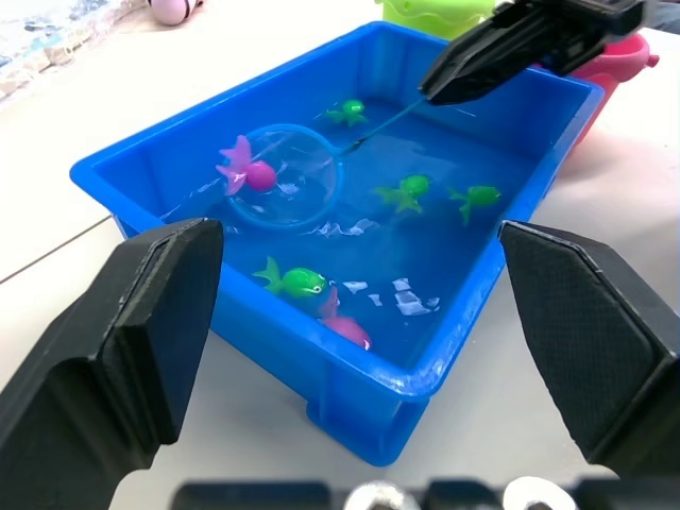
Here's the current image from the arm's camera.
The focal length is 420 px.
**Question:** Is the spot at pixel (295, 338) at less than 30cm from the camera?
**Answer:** Yes

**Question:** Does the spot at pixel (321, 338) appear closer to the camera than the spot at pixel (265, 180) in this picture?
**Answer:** Yes

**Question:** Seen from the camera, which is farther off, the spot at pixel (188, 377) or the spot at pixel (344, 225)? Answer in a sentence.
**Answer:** The spot at pixel (344, 225) is further away.

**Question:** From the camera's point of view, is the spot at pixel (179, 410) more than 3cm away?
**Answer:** Yes

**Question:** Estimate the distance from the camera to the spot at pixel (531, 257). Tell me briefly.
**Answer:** 8.7cm from the camera.

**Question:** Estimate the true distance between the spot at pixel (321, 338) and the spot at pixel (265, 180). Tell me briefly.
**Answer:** Just about 14.7cm.

